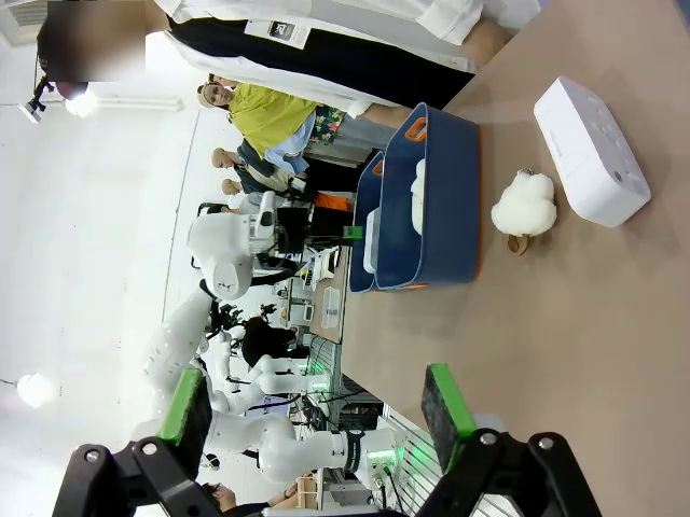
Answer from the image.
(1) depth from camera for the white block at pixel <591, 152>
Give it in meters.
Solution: 0.25 m.
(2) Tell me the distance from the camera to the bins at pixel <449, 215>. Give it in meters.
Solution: 0.52 m.
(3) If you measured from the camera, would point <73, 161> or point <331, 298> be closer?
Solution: Point <331, 298>.
